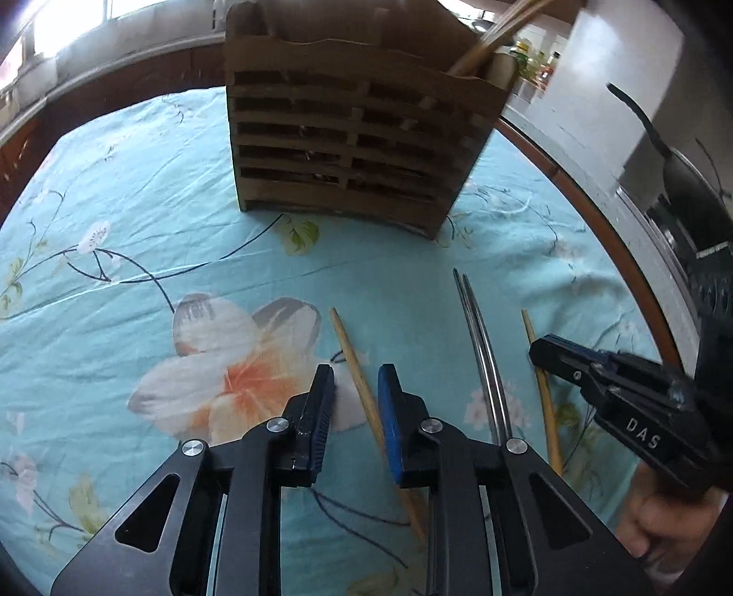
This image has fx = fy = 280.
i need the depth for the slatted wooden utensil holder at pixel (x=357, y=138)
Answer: That's 13.4 cm.
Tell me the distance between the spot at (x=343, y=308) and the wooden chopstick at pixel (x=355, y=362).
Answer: Close to 3.0 cm.
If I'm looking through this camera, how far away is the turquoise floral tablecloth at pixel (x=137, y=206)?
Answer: Estimated at 16.0 cm.
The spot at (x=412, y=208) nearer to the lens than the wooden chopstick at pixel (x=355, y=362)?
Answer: No.
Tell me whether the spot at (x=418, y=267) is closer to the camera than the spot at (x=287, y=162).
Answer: No.
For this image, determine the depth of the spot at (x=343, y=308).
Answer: About 14.9 cm from the camera.
